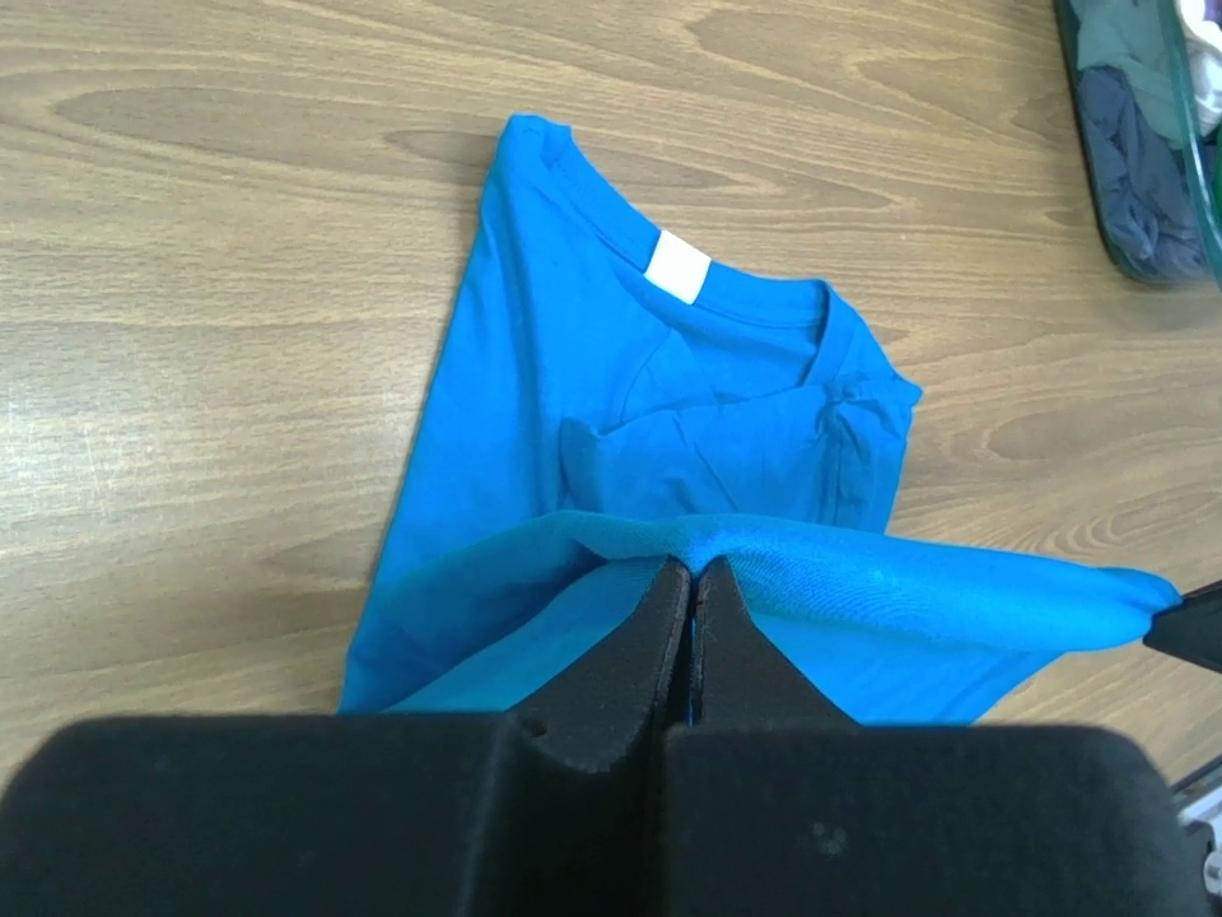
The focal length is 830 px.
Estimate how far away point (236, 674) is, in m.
0.266
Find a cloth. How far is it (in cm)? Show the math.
Position in the image: (1143, 199)
Edge pixels: (1110, 68), (1163, 279)
Size in the image = √((1163 - 1110)² + (279 - 68)²) = 218 px
True size ≈ 14.5 cm
Depth = focal length × true size / size in the image = 830 × 14.5 / 218 = 55.2 cm
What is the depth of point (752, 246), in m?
0.397
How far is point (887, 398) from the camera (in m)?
0.427
